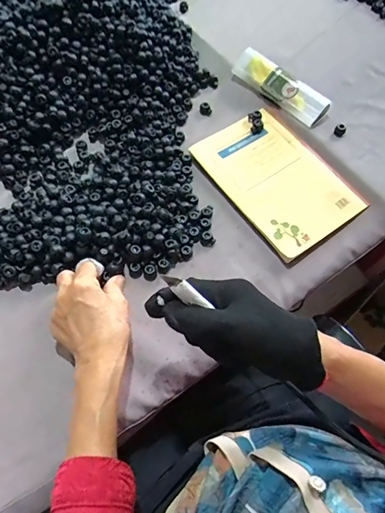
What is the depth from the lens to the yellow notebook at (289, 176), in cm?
50.1
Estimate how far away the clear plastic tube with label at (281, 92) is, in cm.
54.9
